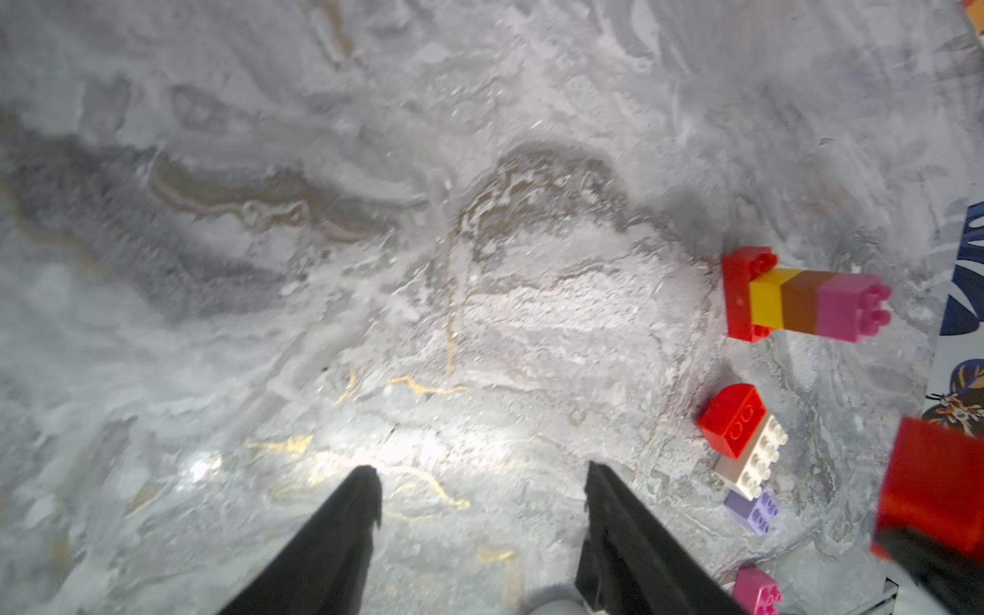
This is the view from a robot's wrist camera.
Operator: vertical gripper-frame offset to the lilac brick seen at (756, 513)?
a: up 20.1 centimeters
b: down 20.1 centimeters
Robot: b
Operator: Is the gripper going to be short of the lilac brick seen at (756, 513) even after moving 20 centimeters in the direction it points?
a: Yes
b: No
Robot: b
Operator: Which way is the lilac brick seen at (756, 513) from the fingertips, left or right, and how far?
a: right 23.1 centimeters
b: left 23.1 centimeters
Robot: a
